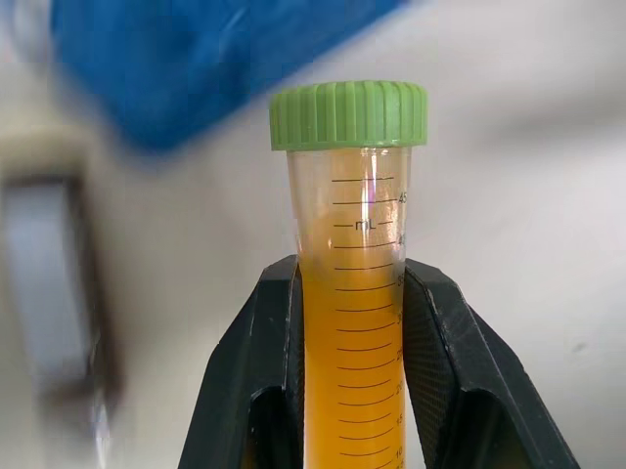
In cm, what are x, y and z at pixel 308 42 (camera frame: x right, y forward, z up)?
(-0.3, 17.1, 8.5)

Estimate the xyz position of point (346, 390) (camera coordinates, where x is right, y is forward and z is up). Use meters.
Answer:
(0.007, 0.088, -0.036)

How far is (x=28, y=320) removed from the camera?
6.17 inches

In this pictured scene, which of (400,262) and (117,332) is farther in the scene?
(117,332)

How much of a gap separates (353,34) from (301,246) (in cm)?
14.2

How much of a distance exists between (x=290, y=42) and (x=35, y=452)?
197 mm

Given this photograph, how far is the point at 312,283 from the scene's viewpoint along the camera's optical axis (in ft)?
0.28

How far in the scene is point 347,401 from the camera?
0.09m

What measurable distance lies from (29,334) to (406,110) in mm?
169

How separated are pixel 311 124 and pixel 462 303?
0.04 metres

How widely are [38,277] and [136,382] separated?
60mm

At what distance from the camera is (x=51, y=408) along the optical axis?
0.15 meters

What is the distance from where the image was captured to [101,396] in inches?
6.12

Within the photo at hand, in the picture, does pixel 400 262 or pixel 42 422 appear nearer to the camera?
pixel 400 262

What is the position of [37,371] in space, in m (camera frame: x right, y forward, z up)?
(-0.112, 0.154, -0.056)

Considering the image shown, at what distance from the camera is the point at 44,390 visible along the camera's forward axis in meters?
0.15

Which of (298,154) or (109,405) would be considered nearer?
(298,154)

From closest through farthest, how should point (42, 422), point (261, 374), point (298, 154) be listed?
1. point (261, 374)
2. point (298, 154)
3. point (42, 422)

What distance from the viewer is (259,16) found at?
0.517 ft

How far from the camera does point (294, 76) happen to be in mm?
182

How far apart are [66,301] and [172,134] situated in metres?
0.08

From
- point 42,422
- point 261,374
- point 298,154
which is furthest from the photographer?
point 42,422

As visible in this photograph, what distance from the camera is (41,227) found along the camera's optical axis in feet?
0.53
